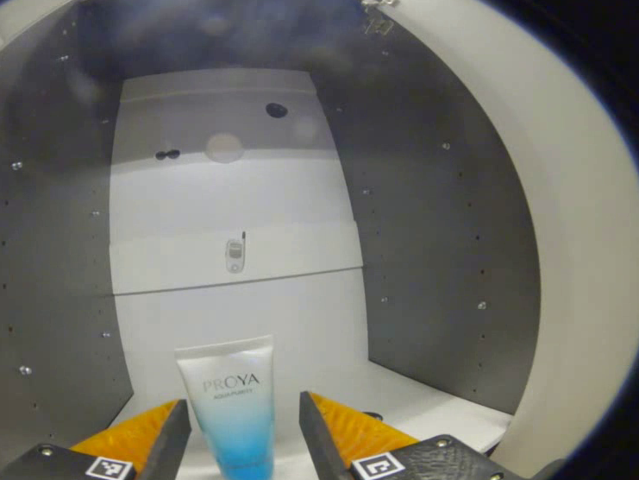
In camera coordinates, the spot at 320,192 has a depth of 451 millimetres.
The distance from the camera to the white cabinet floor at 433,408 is 220 millimetres.
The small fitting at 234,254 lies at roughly 380 millimetres from the camera.
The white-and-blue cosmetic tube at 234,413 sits 110 millimetres from the camera.
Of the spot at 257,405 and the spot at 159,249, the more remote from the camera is the spot at 159,249.
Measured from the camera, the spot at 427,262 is 287 millimetres away.
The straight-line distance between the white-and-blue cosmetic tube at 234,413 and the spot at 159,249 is 306 millimetres.
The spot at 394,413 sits 227 millimetres from the camera.
